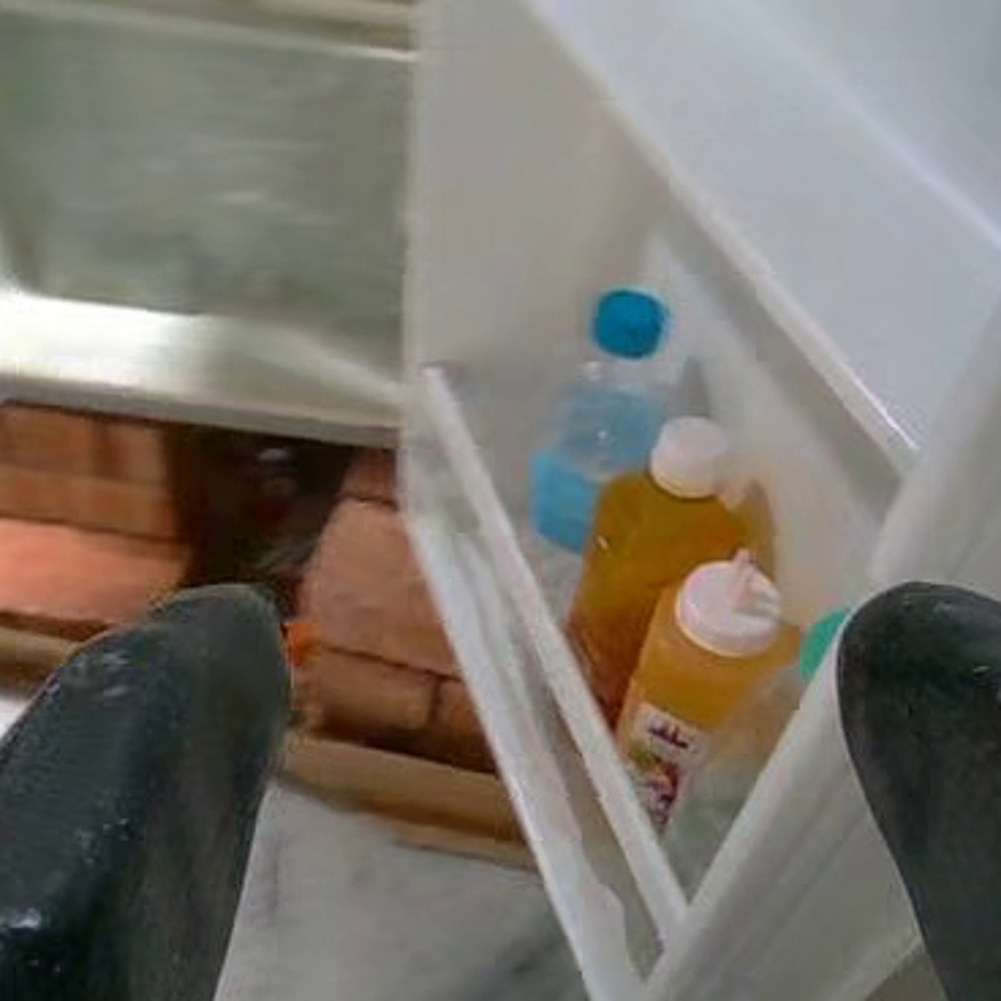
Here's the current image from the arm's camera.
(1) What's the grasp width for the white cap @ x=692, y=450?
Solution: approximately 2.9 centimetres
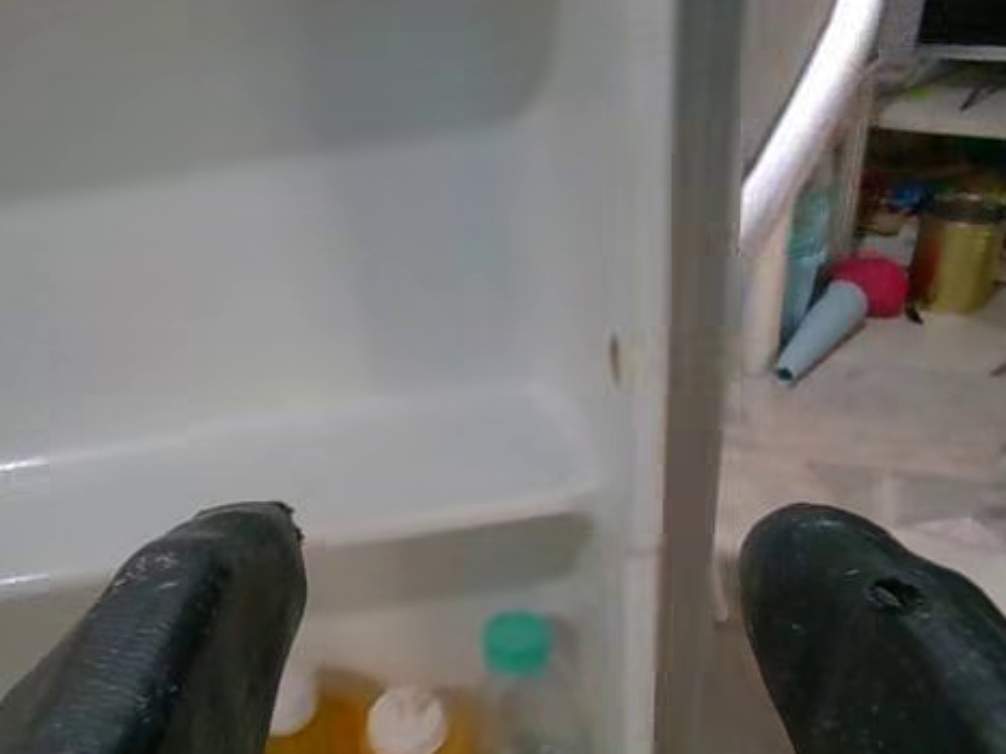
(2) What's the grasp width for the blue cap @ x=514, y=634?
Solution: approximately 3.3 centimetres
